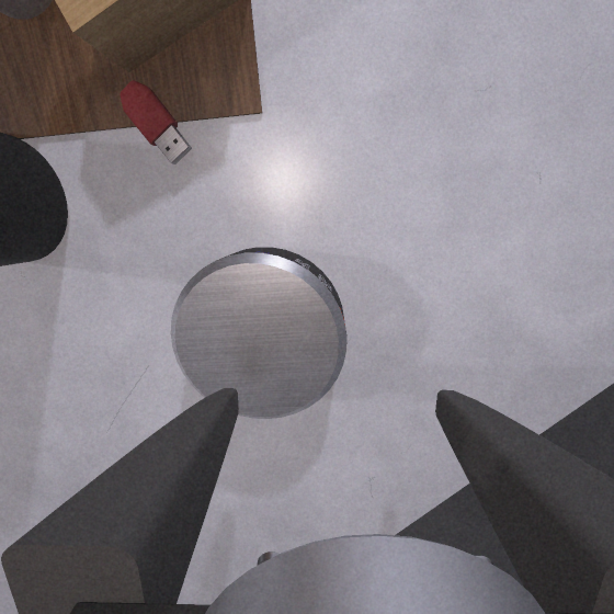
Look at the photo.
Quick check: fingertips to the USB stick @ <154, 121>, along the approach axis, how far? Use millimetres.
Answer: About 39 mm, forward only.
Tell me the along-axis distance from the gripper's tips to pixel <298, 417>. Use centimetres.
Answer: 4.9 cm forward.
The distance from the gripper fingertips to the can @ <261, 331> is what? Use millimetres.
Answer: I'd put it at 46 mm.
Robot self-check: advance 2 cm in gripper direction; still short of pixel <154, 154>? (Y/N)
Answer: Y
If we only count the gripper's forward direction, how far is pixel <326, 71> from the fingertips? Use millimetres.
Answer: I'd say 45 mm.
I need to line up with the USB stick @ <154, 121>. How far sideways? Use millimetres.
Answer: 85 mm left or so.
